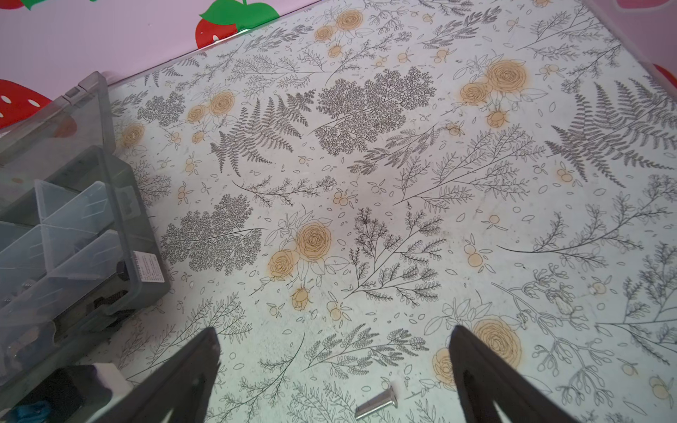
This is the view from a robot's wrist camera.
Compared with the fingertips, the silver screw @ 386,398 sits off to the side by 0.043 metres right.
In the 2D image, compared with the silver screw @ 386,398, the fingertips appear higher.
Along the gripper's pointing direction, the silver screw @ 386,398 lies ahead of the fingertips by 0.049 metres.
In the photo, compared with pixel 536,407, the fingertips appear higher.
